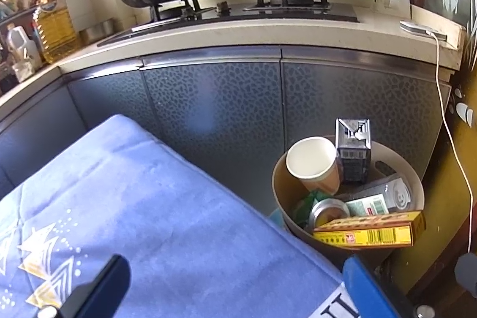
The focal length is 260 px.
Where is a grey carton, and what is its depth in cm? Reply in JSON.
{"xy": [352, 147], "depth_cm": 29.1}
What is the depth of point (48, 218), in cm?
28.4
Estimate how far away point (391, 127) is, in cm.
48.8
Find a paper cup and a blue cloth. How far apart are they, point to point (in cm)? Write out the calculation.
Paper cup: pixel (312, 161), depth: about 35.7 cm
Blue cloth: pixel (156, 242), depth: about 24.2 cm
Offset across the image: about 20.7 cm
Depth offset = 35.7 - 24.2 = 11.5 cm
Straight-line distance = sqrt(offset across the image^2 + depth offset^2) = sqrt(20.7^2 + 11.5^2) = 23.7 cm
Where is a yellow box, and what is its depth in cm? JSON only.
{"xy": [371, 233], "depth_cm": 23.2}
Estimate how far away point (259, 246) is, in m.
0.227
